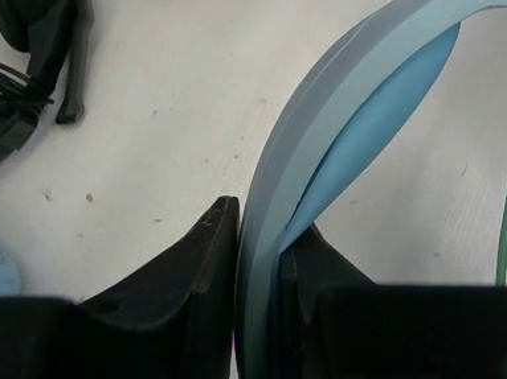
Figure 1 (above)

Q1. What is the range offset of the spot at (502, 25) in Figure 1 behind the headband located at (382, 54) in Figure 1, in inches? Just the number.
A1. 10.7

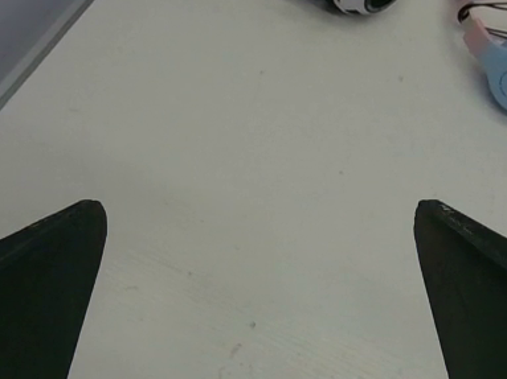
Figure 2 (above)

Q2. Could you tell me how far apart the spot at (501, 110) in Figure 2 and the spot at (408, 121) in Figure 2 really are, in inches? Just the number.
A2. 4.2

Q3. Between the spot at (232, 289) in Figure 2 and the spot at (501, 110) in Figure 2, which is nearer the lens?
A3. spot at (232, 289) in Figure 2

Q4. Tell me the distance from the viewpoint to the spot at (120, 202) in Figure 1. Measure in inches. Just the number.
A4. 13.5

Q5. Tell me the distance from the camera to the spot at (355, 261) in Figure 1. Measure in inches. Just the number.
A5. 13.4

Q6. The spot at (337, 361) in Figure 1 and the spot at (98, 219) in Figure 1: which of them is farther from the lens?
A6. spot at (98, 219) in Figure 1

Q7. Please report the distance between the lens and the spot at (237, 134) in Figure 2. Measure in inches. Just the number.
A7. 18.1

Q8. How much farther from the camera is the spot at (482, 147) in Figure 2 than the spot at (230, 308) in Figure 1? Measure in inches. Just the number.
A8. 14.6

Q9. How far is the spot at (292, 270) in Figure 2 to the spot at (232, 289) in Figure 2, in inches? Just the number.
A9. 2.0

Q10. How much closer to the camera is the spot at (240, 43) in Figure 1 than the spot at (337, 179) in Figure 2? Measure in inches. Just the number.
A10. 3.7

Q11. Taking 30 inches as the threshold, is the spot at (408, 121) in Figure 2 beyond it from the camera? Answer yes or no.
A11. No

